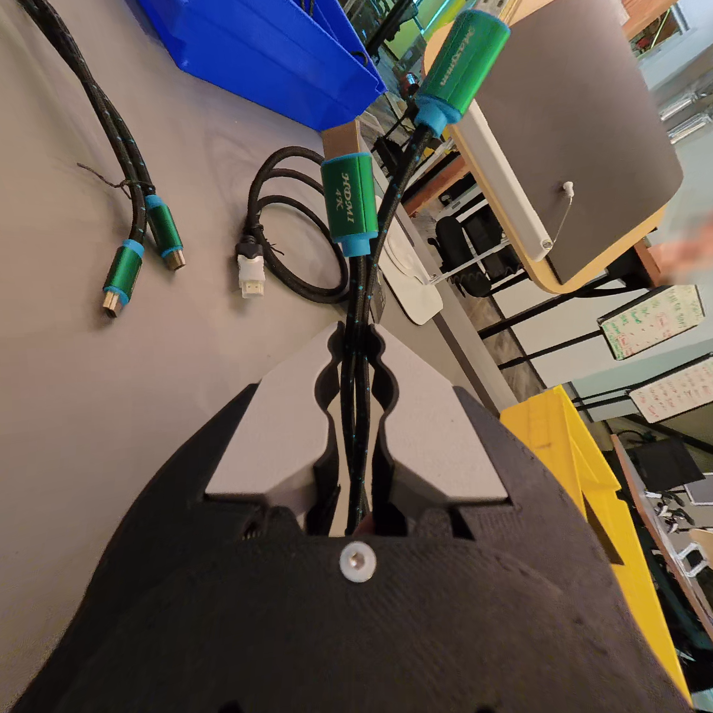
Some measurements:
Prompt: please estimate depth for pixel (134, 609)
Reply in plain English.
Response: Pixel (134, 609) appears at a camera distance of 1.7 inches.

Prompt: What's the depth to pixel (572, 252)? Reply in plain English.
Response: Seen from the camera, pixel (572, 252) lies at a depth of 14.9 inches.

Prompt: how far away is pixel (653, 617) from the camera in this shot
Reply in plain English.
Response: Measured from the camera, pixel (653, 617) is 13.5 inches away.

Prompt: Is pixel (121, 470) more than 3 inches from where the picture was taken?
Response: yes

